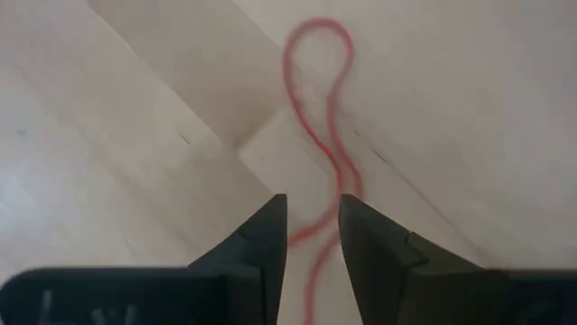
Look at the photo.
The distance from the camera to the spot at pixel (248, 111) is 12.8 centimeters.
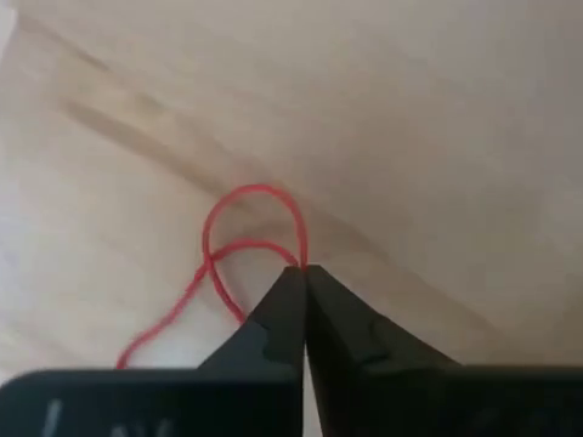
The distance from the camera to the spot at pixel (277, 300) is 7.9 centimeters.
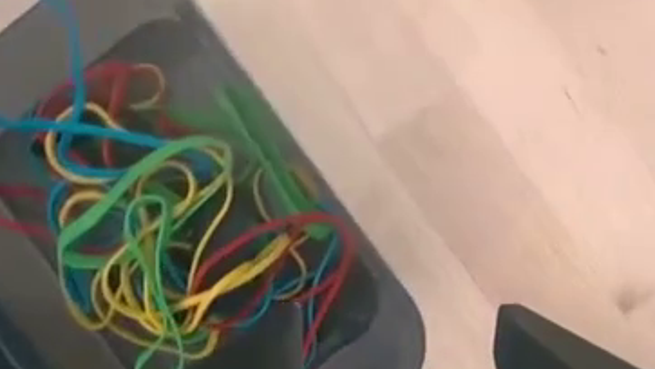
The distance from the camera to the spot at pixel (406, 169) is 26.7 centimeters.
